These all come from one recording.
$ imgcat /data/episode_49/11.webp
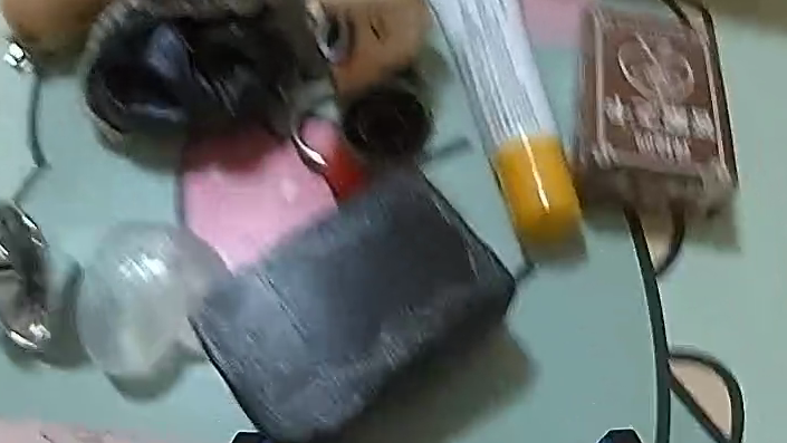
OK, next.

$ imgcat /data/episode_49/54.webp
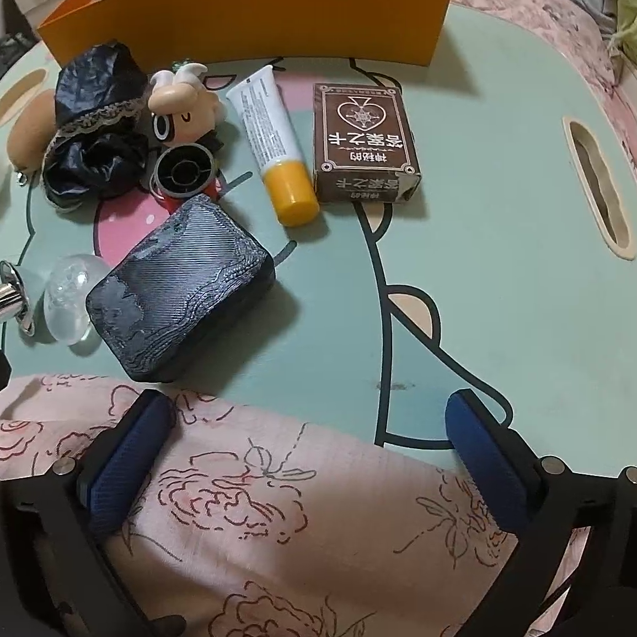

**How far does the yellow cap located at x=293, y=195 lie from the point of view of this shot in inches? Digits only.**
4.5

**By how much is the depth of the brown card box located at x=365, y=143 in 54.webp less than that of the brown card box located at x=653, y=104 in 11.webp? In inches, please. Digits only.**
1.7

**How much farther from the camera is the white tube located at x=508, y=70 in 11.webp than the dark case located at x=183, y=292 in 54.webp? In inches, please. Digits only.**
2.9

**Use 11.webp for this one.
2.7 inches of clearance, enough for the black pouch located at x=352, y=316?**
yes

